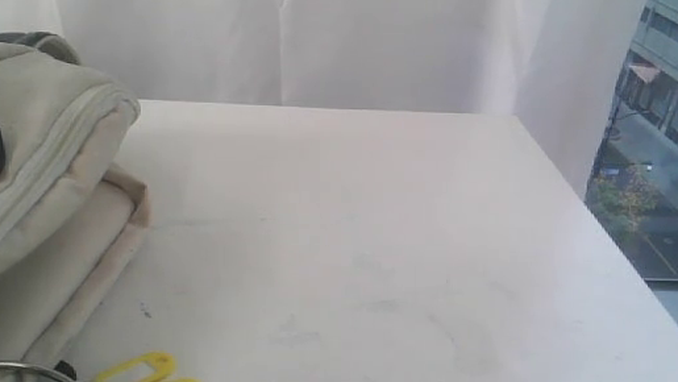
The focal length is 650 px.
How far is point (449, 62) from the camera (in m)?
0.751
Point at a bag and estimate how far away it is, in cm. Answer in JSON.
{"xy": [8, 262], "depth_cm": 28.0}
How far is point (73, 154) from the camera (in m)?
0.321
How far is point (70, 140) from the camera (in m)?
0.321
